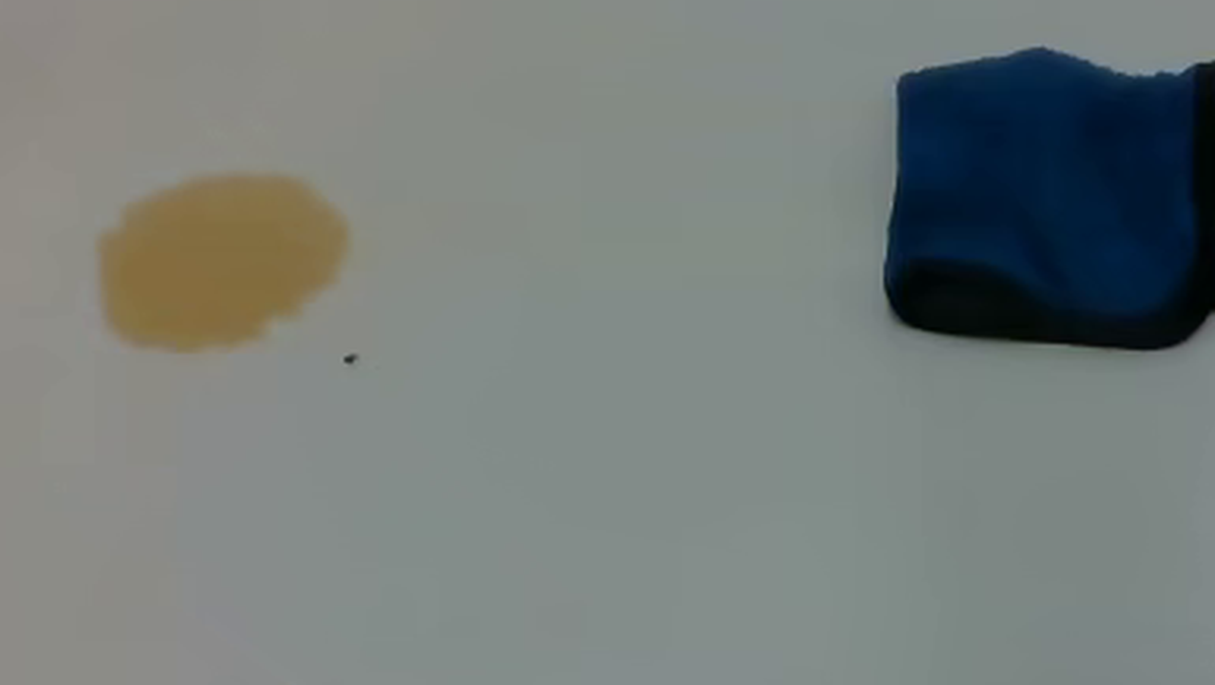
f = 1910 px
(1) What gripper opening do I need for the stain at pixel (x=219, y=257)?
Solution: About 76 mm, judging by the image.
